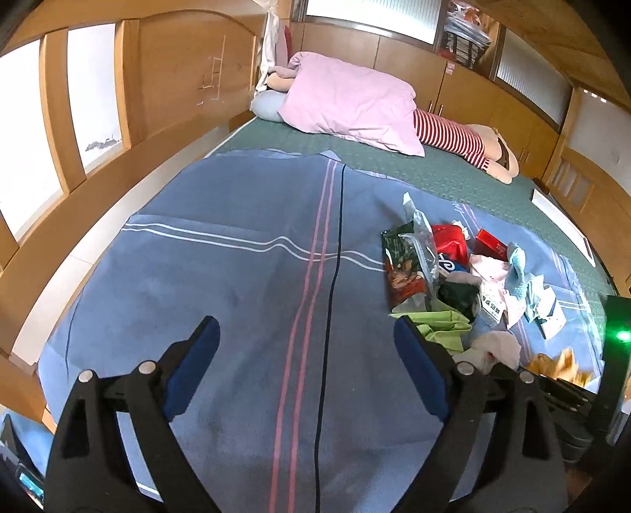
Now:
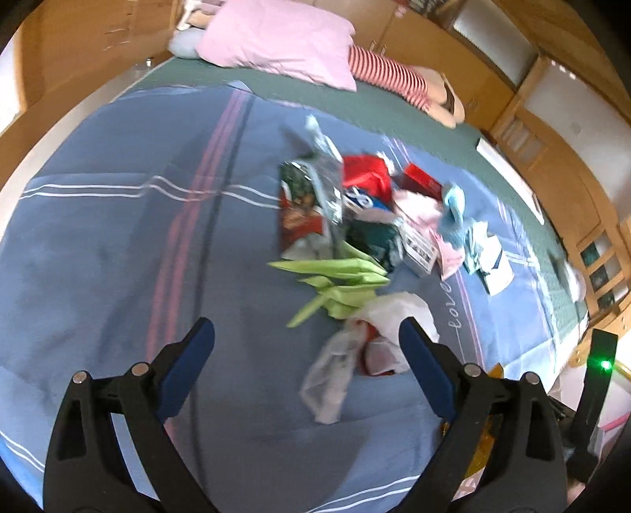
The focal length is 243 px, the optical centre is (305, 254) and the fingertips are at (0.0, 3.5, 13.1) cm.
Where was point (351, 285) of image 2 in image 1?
[445, 330]
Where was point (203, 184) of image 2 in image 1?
[321, 248]
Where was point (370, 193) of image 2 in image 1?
[451, 258]
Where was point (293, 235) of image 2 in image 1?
[403, 294]
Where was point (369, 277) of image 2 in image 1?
[458, 325]
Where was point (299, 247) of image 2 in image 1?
[404, 303]
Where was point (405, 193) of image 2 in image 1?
[479, 257]
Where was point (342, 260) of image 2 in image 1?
[439, 312]
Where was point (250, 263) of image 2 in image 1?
[368, 316]
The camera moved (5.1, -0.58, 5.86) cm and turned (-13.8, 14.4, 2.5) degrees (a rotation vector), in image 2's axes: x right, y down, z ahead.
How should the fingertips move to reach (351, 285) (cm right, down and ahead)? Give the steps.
In image 1: (445, 330)
Lens distortion: too large to triangulate
Depth ≈ 18.8 cm
Right of the camera = (x - centre x) · depth / focal length = (351 - 305) · 18.8 / 243 = 3.6 cm
Down from the camera = (y - centre y) · depth / focal length = (285 - 254) · 18.8 / 243 = 2.4 cm
From the fingertips = (right, down, depth) - fingertips = (3.6, 2.4, 18.8) - (0.0, 3.5, 13.1) = (3.6, -1.1, 5.7) cm
Would closing now pinch that exact spot? no
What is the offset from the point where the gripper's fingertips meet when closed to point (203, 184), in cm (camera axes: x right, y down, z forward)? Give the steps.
In image 1: (321, 248)
Lens distortion: too large to triangulate
Depth ≈ 23.7 cm
Right of the camera ≈ -11.0 cm
Down from the camera ≈ -7.4 cm
From the fingertips = (right, down, depth) - fingertips = (-11.0, -7.4, 23.7) - (0.0, 3.5, 13.1) = (-11.0, -10.9, 10.6) cm
Would closing now pinch that exact spot? no
